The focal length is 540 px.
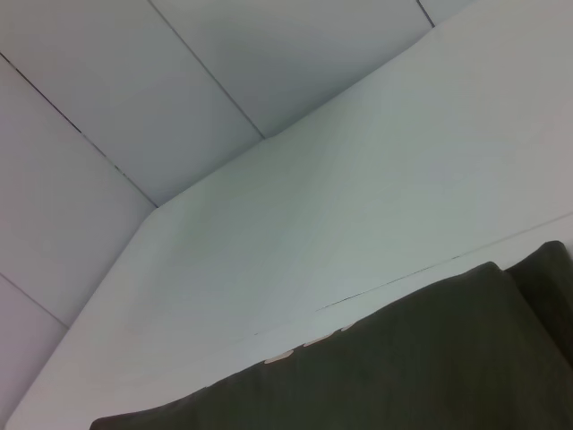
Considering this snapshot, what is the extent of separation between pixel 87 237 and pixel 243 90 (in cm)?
47.3

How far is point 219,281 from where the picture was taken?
73.5 cm

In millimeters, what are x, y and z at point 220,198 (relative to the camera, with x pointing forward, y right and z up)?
(1023, -133, 36)

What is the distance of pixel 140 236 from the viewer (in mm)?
1232

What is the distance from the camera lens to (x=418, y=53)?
34.36 inches

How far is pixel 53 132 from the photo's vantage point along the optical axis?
1194 millimetres

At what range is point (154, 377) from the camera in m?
0.654

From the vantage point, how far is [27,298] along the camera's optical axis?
3.423 ft

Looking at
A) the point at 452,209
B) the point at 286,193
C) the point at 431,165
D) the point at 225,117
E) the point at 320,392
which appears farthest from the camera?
the point at 225,117

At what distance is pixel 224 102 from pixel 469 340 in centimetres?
81.9

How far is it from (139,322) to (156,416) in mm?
275

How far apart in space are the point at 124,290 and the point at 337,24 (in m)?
0.606

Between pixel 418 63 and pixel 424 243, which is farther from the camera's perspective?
pixel 418 63

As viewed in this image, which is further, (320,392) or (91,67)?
(91,67)

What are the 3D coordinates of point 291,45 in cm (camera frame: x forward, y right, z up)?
(96.7, 0.0, 30.6)

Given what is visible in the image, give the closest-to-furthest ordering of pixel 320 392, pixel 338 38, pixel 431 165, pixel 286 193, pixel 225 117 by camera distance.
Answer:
pixel 320 392
pixel 431 165
pixel 286 193
pixel 338 38
pixel 225 117

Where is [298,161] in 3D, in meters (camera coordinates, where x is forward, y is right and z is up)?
(0.879, 0.012, 0.091)

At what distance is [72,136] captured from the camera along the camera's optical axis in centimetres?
122.6

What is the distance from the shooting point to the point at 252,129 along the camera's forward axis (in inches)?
43.38

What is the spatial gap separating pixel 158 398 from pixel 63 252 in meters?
0.629

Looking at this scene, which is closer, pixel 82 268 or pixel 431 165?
pixel 431 165

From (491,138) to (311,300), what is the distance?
0.242 metres

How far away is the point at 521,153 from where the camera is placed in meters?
0.490
